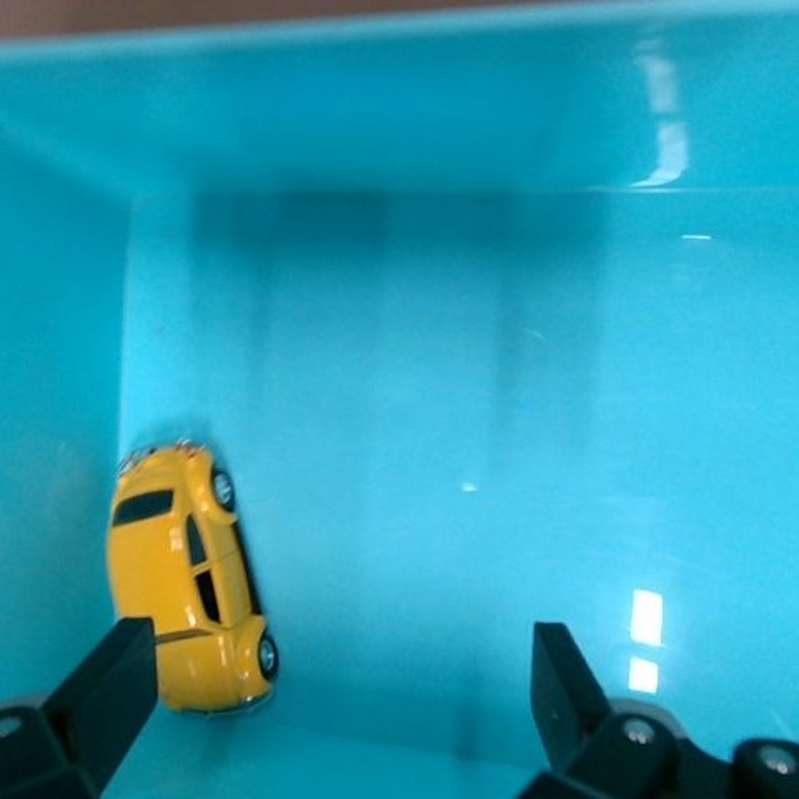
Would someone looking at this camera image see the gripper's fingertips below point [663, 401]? yes
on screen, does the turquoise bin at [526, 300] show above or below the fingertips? above
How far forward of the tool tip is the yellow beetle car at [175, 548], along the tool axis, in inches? 2.6
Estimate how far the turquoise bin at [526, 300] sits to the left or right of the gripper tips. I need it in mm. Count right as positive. +61
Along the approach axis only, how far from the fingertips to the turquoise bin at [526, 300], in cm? 8.2
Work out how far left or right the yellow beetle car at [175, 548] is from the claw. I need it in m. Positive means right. -0.066
